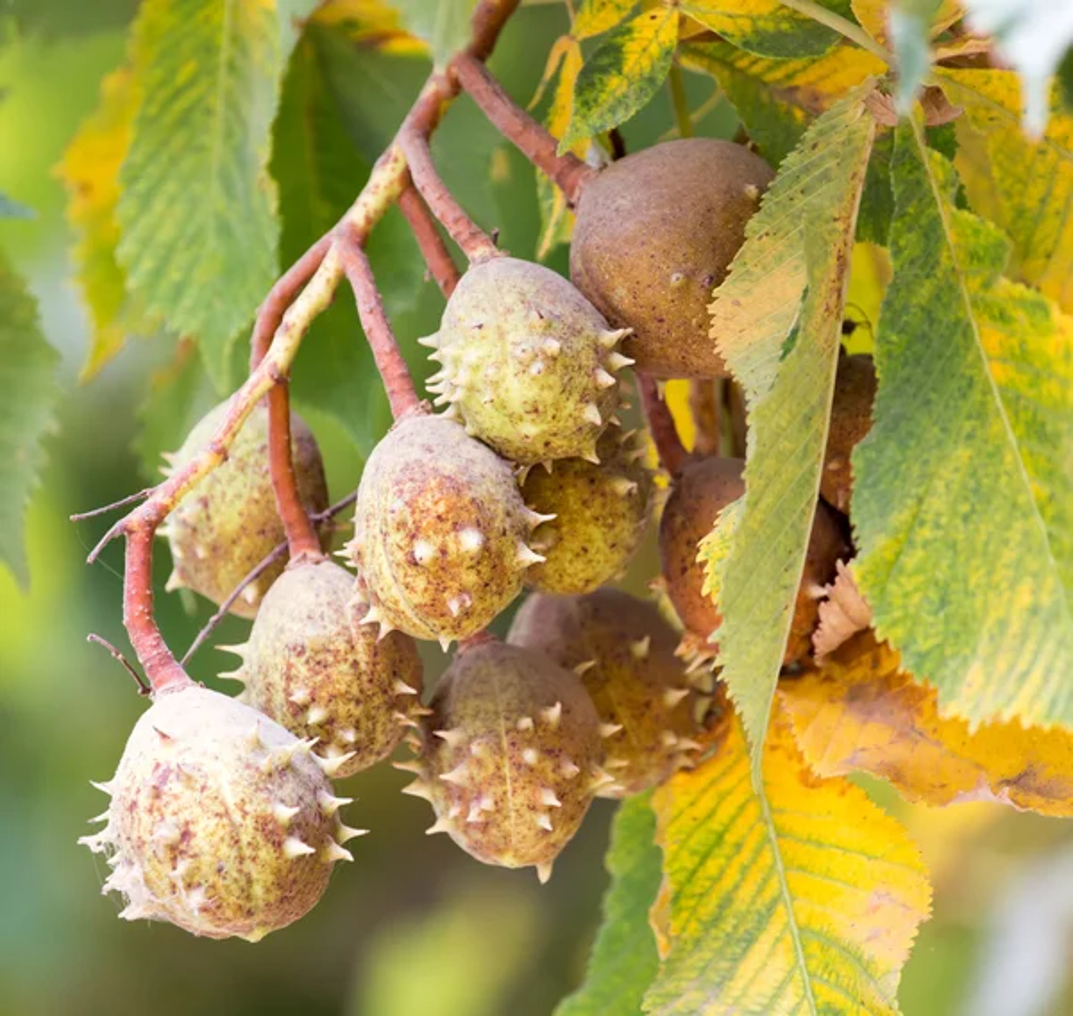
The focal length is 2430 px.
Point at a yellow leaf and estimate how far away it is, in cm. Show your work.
Pixel: (99, 215)
Edges: (92, 376), (113, 72)
Size in pixels = √((113 − 92)² + (376 − 72)²) = 305 px
True size ≈ 8.3 cm
Distance from the camera = focal length × true size / size in pixels = 2430 × 8.3 / 305 = 66.1 cm
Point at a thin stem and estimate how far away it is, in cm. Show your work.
Pixel: (380, 331)
Edges: (347, 244), (408, 412)
Size in pixels = √((408 − 347)² + (412 − 244)²) = 179 px
True size ≈ 3.5 cm
Distance from the camera = focal length × true size / size in pixels = 2430 × 3.5 / 179 = 47.5 cm
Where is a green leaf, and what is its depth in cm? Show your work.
Pixel: (787, 390)
Edges: (755, 761), (836, 106)
Size in pixels = √((836 − 755)² + (761 − 106)²) = 660 px
True size ≈ 11.3 cm
Distance from the camera = focal length × true size / size in pixels = 2430 × 11.3 / 660 = 41.6 cm
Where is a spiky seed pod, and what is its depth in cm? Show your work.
Pixel: (217, 818)
Edges: (142, 718), (295, 918)
Size in pixels = √((295 − 142)² + (918 − 718)²) = 252 px
True size ≈ 4.5 cm
Distance from the camera = focal length × true size / size in pixels = 2430 × 4.5 / 252 = 43.4 cm
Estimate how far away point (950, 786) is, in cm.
46.8
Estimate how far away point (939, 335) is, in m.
0.413
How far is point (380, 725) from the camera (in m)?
0.466
